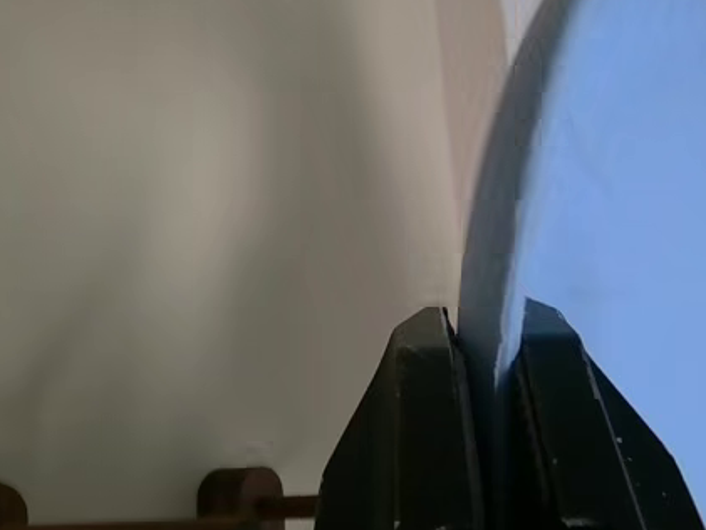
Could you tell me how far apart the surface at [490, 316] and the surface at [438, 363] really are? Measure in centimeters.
0.8 centimeters
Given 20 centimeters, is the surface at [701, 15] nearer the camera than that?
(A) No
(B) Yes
B
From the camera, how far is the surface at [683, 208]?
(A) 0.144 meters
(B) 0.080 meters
A
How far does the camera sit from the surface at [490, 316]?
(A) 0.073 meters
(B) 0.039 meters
A
